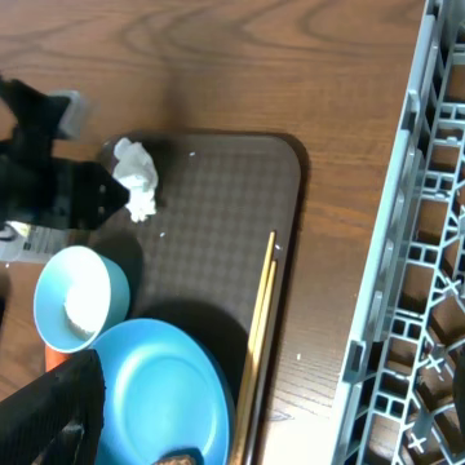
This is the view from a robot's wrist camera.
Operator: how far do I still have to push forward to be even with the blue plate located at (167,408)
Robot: 25.8 centimetres
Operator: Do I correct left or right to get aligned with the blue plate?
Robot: left
